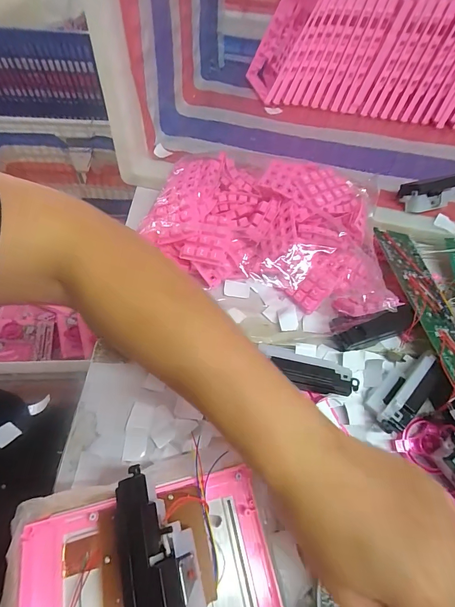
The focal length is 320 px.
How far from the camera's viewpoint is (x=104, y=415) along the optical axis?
0.311 metres

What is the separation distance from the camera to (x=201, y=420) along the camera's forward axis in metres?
0.307

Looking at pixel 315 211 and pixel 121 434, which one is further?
pixel 315 211

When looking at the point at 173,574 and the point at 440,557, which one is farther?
the point at 173,574

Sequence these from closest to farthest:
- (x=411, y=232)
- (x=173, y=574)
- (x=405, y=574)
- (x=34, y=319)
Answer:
(x=405, y=574), (x=173, y=574), (x=411, y=232), (x=34, y=319)

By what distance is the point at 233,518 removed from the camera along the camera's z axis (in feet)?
0.825

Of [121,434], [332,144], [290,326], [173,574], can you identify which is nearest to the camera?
[173,574]

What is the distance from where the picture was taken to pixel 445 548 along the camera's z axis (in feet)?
0.523

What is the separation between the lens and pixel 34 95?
160.0 centimetres

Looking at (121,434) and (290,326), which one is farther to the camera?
(290,326)

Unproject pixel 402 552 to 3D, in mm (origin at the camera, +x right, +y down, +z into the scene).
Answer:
(84, 120, 158)

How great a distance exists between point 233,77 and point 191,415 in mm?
706

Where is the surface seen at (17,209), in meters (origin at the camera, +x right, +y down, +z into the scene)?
(-0.133, -0.059, 0.203)

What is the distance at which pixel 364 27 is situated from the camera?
1.685 feet

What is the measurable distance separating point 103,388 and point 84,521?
11.5 centimetres

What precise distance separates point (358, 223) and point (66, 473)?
37.8 centimetres

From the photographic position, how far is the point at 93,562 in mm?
225

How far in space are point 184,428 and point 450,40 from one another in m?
0.683

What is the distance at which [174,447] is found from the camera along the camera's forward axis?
0.295 meters

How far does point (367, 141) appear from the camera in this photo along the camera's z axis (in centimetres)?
55.3

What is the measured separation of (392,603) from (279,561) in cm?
12.6

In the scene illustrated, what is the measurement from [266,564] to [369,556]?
107 millimetres

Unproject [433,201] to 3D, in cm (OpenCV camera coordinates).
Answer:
(28.0, -13.8, 44.0)
